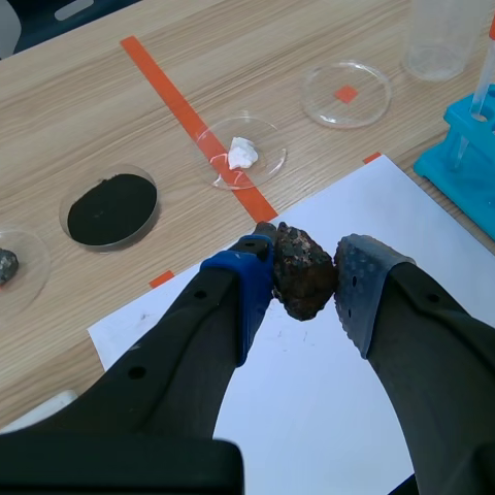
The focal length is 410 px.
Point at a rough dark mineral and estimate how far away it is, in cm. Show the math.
Pixel: (298, 266)
Edge pixels: (287, 224), (315, 315)
Size in pixels = √((315 - 287)² + (315 - 224)²) = 95 px
True size ≈ 3.5 cm
Distance from the camera = focal length × true size / size in pixels = 410 × 3.5 / 95 = 15.1 cm
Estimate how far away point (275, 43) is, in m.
0.465
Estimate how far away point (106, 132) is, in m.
0.416
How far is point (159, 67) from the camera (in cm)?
46.0
